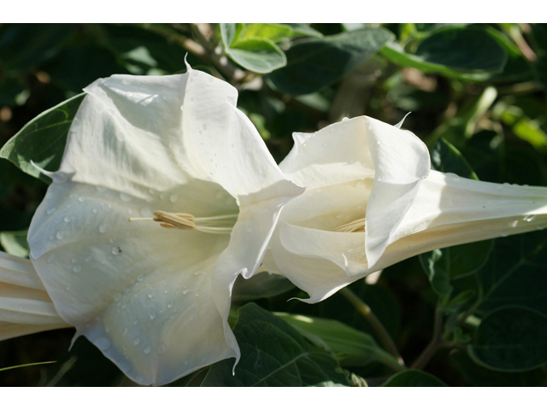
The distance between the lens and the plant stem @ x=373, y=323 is 340mm.
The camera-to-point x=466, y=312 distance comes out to 341mm.
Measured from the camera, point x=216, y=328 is 257mm away.
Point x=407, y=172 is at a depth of 237mm.
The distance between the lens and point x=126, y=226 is 278mm.
